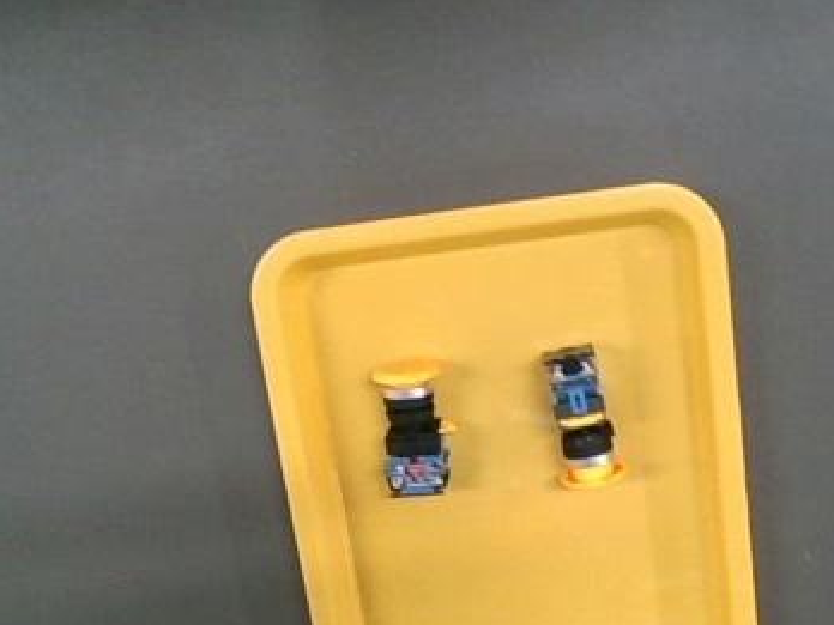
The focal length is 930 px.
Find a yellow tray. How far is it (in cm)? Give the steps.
Position in the image: (514, 611)
Edge pixels: (291, 510), (742, 448)
Apparent size = √((742 - 291)² + (510 - 448)²) = 455 px
Real size ≈ 26.5 cm
Distance from the camera = focal length × real size / apparent size = 930 × 26.5 / 455 = 54.2 cm
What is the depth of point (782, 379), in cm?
54.7
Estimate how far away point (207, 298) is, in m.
0.56
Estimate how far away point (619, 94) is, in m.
0.52
